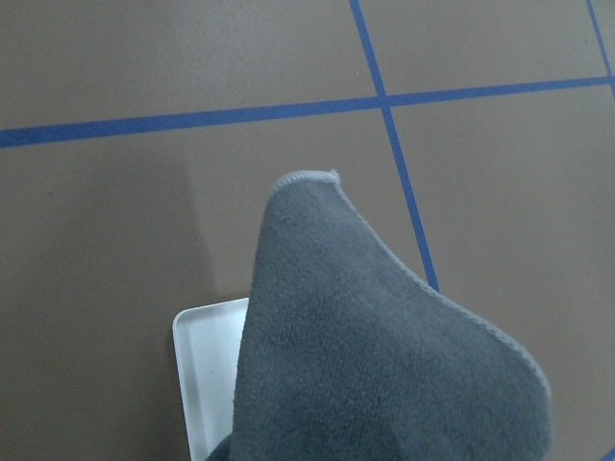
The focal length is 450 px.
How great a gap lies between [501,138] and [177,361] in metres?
0.375

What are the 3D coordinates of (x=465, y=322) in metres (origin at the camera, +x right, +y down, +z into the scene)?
(0.056, 0.032, 0.158)

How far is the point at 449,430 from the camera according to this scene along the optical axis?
140mm

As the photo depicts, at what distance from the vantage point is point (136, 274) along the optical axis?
27.3cm

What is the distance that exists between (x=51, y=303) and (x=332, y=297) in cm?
17.8

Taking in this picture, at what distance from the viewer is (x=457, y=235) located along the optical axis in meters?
0.407

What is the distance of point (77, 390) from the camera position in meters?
0.250

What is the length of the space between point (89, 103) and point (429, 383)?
0.829 ft

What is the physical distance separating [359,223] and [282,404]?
7.7 cm

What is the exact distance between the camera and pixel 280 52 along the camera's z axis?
345mm

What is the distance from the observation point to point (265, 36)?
1.120ft

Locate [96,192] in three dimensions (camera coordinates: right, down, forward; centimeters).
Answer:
(-12.7, -2.5, 26.9)

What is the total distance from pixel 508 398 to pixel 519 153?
0.389 meters

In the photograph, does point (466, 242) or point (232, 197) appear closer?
point (232, 197)

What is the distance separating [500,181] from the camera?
44.6 centimetres

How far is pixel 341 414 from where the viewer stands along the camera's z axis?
0.483ft

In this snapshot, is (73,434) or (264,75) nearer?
(73,434)

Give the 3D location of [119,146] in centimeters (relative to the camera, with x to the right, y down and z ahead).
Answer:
(-11.8, -5.4, 28.0)

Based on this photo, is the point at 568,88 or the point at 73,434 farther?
the point at 568,88

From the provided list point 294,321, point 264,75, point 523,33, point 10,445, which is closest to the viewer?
point 294,321

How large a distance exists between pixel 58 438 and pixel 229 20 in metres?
0.293

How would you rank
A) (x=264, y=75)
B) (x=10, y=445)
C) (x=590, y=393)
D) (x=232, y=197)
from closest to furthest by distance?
(x=10, y=445) < (x=232, y=197) < (x=264, y=75) < (x=590, y=393)

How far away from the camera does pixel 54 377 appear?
0.806 feet
